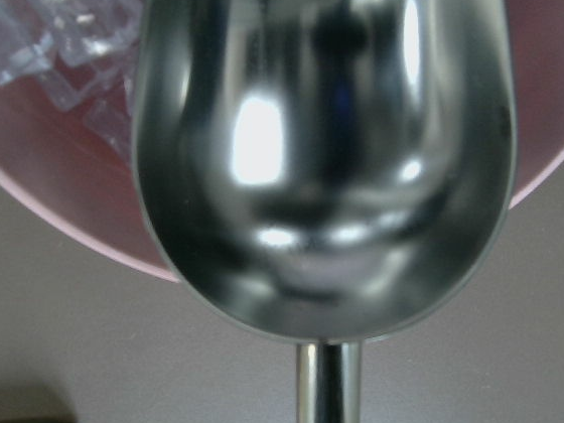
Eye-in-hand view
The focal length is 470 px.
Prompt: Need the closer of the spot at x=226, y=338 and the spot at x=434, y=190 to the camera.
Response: The spot at x=434, y=190

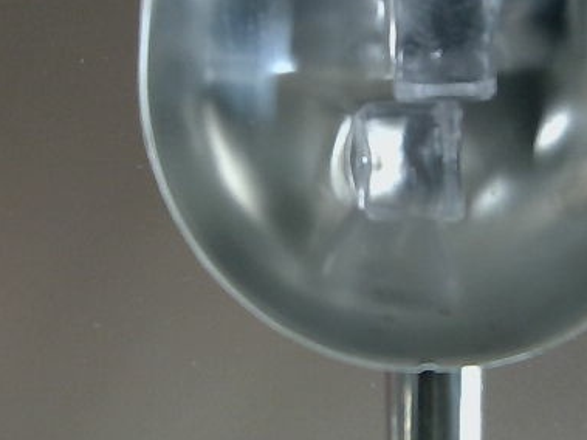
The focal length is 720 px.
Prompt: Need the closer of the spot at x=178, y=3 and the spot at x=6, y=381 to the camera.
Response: The spot at x=178, y=3

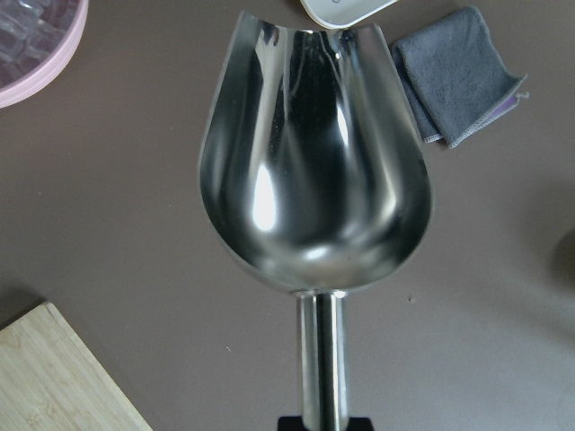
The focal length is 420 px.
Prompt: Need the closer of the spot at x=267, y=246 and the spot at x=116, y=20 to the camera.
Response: The spot at x=267, y=246

